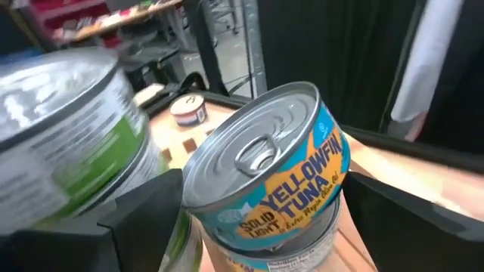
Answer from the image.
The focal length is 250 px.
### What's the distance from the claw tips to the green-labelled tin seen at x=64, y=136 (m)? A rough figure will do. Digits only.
0.08

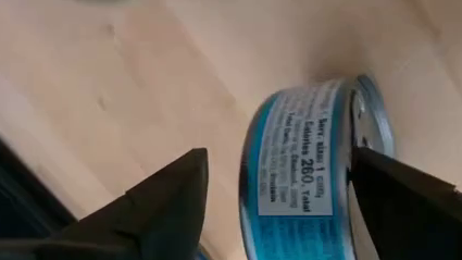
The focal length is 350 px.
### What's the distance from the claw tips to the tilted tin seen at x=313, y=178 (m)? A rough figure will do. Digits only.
0.02

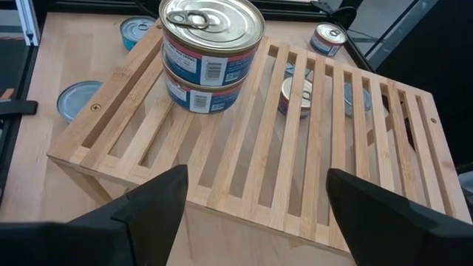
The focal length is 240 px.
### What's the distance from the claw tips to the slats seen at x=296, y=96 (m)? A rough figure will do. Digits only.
0.20

